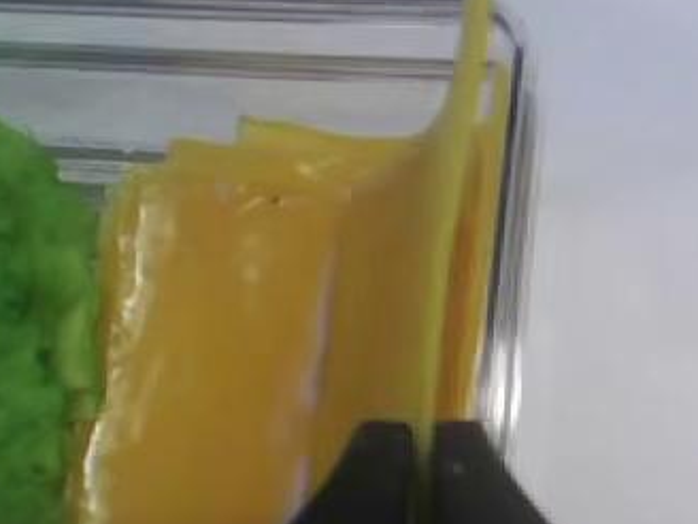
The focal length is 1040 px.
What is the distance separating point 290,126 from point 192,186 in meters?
0.024

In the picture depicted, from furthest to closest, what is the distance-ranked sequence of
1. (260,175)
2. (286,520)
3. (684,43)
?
(684,43)
(260,175)
(286,520)

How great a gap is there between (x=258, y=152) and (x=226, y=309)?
3.5cm

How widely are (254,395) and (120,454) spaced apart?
2.9 centimetres

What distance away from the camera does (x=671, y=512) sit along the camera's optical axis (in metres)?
0.209

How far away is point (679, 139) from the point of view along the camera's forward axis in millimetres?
227

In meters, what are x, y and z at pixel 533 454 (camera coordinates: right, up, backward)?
(0.039, -0.041, -0.219)

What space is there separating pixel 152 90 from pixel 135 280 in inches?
1.67

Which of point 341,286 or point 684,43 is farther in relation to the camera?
point 684,43

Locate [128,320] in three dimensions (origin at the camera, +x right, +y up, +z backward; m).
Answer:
(-0.043, -0.012, -0.209)

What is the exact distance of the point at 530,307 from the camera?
8.93 inches

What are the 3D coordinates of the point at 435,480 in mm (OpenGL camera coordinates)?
(8, -21, -101)

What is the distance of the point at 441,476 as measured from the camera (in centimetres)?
10.1

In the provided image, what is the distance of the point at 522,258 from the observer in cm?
22.5

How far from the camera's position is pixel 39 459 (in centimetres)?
20.0

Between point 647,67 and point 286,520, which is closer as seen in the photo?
point 286,520

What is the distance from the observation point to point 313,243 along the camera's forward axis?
7.85 inches

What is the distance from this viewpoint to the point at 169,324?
207 mm

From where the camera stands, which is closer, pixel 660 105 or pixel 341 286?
pixel 341 286

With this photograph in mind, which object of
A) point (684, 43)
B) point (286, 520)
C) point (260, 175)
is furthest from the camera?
point (684, 43)

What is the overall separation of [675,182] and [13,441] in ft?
0.480

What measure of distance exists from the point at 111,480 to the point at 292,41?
0.093 m

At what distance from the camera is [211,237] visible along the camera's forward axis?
0.687ft
